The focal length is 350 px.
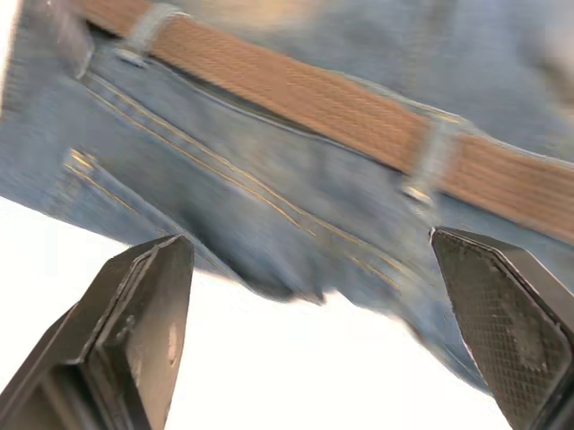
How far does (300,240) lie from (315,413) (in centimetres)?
9.6

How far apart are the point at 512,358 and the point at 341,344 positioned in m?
0.130

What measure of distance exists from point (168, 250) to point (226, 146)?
10.6 centimetres

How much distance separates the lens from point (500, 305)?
0.070 meters

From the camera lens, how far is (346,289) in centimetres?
18.2

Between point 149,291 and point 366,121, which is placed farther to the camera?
point 366,121

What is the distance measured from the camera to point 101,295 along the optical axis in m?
0.064

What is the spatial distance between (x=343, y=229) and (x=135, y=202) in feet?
0.343

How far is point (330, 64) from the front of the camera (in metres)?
0.199

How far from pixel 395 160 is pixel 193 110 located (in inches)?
4.22

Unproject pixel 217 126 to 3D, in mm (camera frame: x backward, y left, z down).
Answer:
(-183, 35, -43)

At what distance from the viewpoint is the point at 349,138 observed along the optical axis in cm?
18.1

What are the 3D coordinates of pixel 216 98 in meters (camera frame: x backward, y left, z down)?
(-0.187, 0.037, -0.060)

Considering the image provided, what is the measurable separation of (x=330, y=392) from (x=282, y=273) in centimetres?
7.3

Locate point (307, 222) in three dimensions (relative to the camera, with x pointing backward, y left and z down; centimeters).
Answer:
(-17.6, -1.0, 0.6)

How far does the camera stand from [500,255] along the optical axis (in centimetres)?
7.2

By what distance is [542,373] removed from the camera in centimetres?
6.0

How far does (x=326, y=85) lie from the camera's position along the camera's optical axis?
189mm

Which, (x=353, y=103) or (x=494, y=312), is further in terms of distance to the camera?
(x=353, y=103)

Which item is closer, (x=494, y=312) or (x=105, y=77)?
(x=494, y=312)

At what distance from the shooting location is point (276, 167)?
0.584ft
